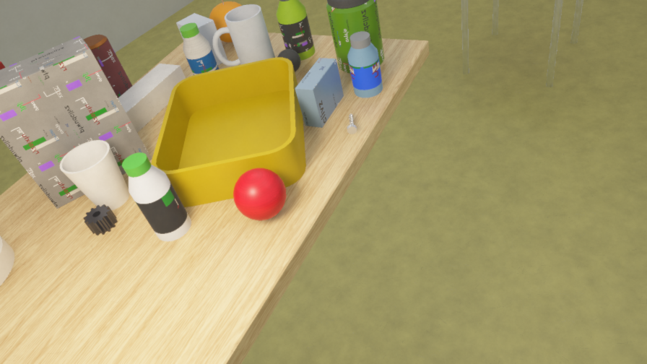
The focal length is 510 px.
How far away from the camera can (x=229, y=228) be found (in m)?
0.66

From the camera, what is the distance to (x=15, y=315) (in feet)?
2.04

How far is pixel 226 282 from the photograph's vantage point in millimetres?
593

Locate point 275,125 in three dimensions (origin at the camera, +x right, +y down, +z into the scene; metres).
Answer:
(-0.076, -0.090, 0.802)

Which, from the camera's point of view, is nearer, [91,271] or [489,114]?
[91,271]

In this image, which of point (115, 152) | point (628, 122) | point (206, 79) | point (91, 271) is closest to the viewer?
point (91, 271)

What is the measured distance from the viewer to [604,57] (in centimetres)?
228.6

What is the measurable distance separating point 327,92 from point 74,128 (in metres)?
0.37

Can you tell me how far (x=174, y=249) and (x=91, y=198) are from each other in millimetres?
163

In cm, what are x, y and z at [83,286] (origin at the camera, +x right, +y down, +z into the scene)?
(-30.0, 13.1, 63.5)

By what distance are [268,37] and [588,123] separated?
157.6 cm

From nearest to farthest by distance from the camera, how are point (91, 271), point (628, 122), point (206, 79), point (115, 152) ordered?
point (91, 271), point (115, 152), point (206, 79), point (628, 122)

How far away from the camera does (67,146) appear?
2.375ft

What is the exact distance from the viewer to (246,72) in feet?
2.78

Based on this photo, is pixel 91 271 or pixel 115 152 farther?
pixel 115 152

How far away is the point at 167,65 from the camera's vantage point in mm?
943

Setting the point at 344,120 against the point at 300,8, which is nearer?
the point at 344,120

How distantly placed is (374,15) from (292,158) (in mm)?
296

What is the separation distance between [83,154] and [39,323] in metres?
0.24

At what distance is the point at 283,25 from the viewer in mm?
903

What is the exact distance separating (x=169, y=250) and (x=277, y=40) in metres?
0.54

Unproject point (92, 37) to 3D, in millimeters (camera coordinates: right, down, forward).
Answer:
(-399, -250, 875)

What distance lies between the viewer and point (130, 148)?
77.7cm
